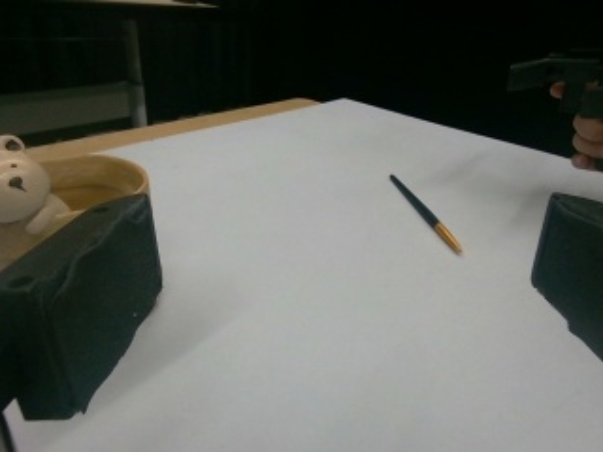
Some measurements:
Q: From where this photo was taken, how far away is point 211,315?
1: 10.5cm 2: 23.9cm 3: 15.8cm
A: 2
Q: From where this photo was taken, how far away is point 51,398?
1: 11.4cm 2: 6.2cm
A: 2
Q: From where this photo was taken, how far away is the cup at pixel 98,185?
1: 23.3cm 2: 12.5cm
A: 1
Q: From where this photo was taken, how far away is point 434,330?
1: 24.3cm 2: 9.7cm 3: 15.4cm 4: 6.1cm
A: 1
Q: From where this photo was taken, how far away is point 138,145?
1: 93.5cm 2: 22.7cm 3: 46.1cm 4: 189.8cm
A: 3
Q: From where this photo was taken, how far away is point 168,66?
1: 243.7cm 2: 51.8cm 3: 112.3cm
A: 1
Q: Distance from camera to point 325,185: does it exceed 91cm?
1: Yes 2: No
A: 2
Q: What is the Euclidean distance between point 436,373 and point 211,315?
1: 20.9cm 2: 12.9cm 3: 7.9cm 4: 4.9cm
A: 2
